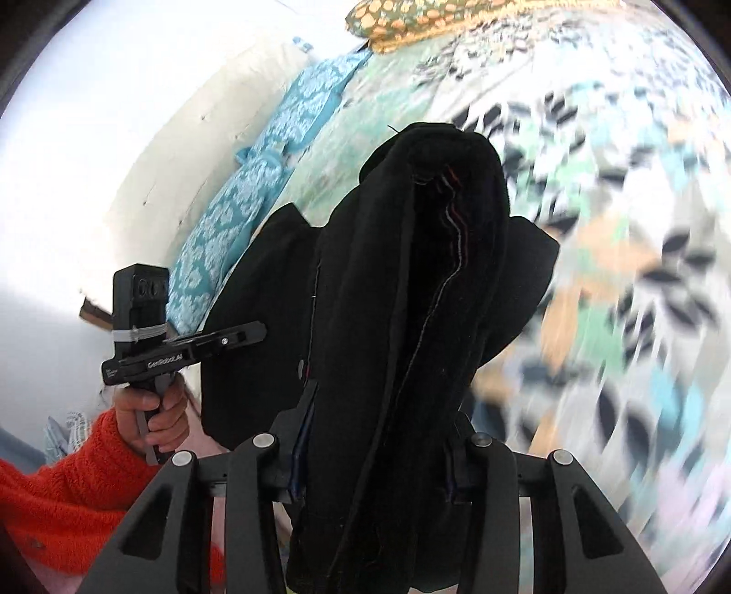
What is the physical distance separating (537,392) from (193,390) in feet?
2.40

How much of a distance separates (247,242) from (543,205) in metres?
0.73

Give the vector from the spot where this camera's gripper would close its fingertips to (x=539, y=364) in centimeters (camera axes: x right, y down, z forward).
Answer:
(11.3, -0.3, 3.4)

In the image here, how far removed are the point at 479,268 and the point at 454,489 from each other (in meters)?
0.06

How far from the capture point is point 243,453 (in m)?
0.07

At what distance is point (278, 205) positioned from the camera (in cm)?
70.2

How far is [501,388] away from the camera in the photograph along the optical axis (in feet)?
0.57

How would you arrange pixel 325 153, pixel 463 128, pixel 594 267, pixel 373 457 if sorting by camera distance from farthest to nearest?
1. pixel 325 153
2. pixel 463 128
3. pixel 594 267
4. pixel 373 457

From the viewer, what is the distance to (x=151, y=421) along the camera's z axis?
0.646 ft

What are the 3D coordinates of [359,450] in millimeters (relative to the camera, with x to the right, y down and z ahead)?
(-3, 40, 76)

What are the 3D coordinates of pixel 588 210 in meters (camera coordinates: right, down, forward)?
(0.182, -0.087, 0.170)

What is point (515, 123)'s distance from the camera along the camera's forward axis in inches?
9.95

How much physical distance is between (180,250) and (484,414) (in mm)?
1078

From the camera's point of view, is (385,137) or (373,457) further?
(385,137)

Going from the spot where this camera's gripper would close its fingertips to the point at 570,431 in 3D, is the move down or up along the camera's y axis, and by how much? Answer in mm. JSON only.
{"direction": "down", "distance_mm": 36}

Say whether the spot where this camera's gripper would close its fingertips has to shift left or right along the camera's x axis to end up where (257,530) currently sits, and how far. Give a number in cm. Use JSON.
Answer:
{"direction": "left", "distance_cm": 2.5}

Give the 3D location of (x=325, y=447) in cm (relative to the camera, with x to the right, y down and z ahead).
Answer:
(-1.3, 4.0, 7.7)

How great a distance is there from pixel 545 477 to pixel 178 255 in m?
1.13

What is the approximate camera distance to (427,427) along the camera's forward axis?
0.07 m

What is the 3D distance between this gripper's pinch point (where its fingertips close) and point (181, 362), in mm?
157

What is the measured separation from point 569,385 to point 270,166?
91.1 centimetres

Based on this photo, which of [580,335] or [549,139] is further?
[549,139]

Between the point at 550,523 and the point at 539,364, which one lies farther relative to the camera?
the point at 539,364

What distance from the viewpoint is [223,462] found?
0.07 meters

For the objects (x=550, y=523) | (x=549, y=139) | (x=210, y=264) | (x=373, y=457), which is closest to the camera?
(x=550, y=523)

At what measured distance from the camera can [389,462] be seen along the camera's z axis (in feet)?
0.24

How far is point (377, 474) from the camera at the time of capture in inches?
2.97
